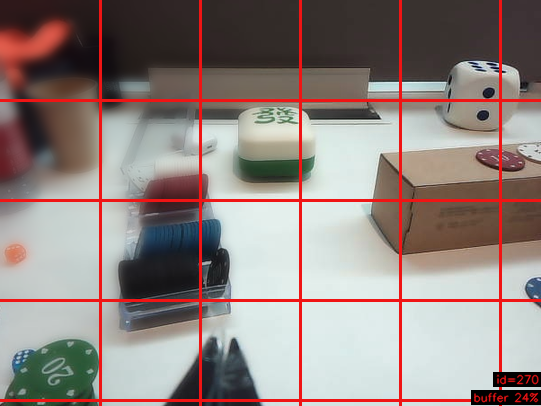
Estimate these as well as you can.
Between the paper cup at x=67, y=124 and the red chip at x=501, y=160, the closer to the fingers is the red chip.
